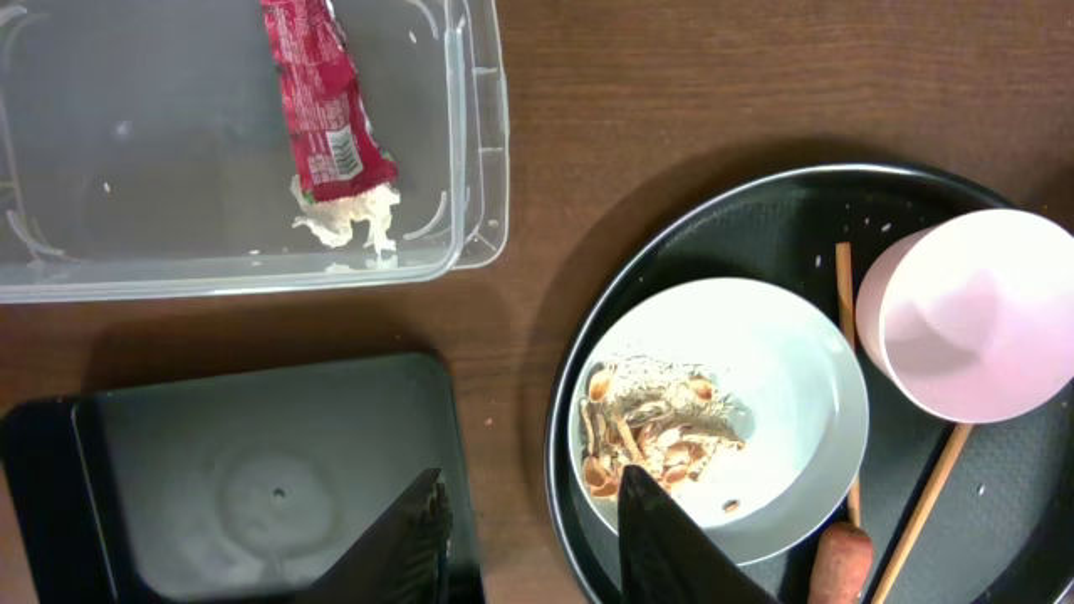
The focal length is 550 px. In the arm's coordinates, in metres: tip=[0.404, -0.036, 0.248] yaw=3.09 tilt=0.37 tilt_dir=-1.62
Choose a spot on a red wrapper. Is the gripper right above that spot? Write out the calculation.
Red wrapper: at (344, 166)
Going straight down, the gripper lands at: (538, 320)
Offset right in the picture ~ -0.109 m
Offset up in the picture ~ 0.090 m
Picture right, in the arm's axes = (cos(yaw), sin(yaw)) = (cos(3.09), sin(3.09)) = (-0.999, 0.052)
Picture up, in the arm's axes = (-sin(yaw), cos(yaw)) = (-0.052, -0.999)
Move = offset right * picture right + offset up * picture up = -0.109 * (-0.999, 0.052) + 0.090 * (-0.052, -0.999) = (0.104, -0.096) m
Goal = tip + move = (0.404, -0.036) + (0.104, -0.096) = (0.508, -0.132) m
Distance to move = sqrt(0.104**2 + (-0.096)**2) = 0.142 m
Lined up (within 0.02 m)? 0.142 >= 0.02, so no
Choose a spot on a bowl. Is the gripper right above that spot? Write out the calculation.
Bowl: at (732, 326)
Going straight down, the gripper lands at: (538, 320)
Offset right in the picture ~ 0.121 m
Offset up in the picture ~ -0.002 m
Picture right, in the arm's axes = (cos(yaw), sin(yaw)) = (cos(3.09), sin(3.09)) = (-0.999, 0.052)
Picture up, in the arm's axes = (-sin(yaw), cos(yaw)) = (-0.052, -0.999)
Move = offset right * picture right + offset up * picture up = 0.121 * (-0.999, 0.052) + (-0.002) * (-0.052, -0.999) = (-0.121, 0.008) m
Goal = tip + move = (0.404, -0.036) + (-0.121, 0.008) = (0.283, -0.028) m
Distance to move = sqrt((-0.121)**2 + 0.008**2) = 0.121 m
Lined up (within 0.02 m)? 0.121 >= 0.02, so no
